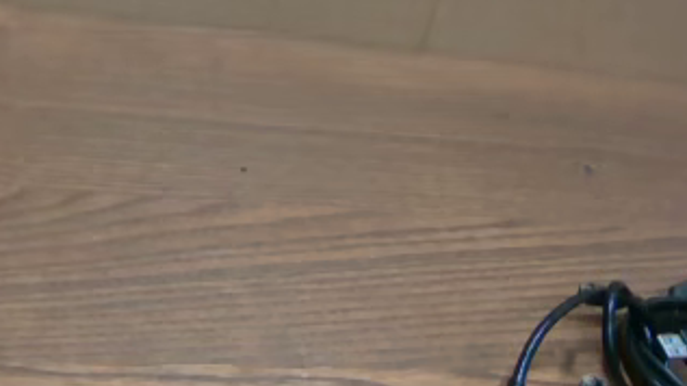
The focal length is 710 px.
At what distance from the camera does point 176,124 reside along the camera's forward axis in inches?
17.73

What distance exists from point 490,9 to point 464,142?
194 mm

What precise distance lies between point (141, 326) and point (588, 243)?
285mm

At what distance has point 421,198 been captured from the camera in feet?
1.488

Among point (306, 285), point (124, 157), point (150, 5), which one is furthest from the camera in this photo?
point (150, 5)

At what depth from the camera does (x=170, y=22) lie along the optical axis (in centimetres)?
58.4

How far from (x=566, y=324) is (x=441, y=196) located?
0.112m

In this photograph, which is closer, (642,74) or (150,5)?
(150,5)

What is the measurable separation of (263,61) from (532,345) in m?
0.326

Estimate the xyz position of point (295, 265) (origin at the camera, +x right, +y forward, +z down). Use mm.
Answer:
(-26, 367, 38)

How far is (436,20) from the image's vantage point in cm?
65.8

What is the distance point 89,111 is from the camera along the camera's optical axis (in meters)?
0.436

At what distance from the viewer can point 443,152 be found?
0.511 m

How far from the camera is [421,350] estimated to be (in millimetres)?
343

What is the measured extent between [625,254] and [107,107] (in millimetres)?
338

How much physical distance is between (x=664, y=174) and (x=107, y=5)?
45.8 cm

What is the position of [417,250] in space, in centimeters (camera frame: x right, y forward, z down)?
(3.9, 40.6, 3.2)

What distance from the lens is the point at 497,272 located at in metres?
0.411

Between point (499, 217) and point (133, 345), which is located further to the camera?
point (499, 217)

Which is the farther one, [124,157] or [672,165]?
[672,165]

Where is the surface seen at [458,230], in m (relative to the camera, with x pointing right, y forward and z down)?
(0.066, 0.434, 0.022)

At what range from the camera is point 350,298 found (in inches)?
14.09

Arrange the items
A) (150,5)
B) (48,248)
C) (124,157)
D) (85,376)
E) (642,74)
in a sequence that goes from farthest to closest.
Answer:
(642,74) > (150,5) > (124,157) > (48,248) > (85,376)
